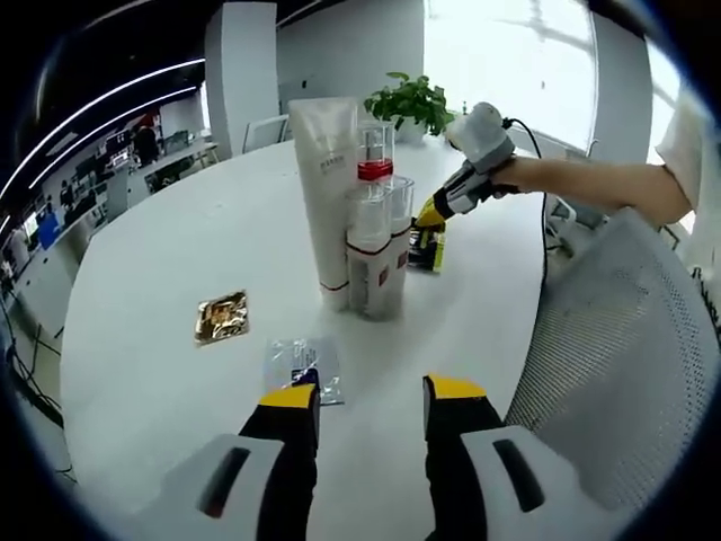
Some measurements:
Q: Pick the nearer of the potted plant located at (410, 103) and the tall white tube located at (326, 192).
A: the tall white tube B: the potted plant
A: A: the tall white tube
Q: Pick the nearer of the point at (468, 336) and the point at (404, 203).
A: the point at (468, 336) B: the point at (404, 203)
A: B: the point at (404, 203)
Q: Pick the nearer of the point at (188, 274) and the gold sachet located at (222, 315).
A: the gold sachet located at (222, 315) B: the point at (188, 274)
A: A: the gold sachet located at (222, 315)
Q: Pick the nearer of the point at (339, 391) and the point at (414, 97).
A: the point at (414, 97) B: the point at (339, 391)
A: B: the point at (339, 391)
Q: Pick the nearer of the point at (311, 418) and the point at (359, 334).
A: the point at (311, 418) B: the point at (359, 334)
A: A: the point at (311, 418)
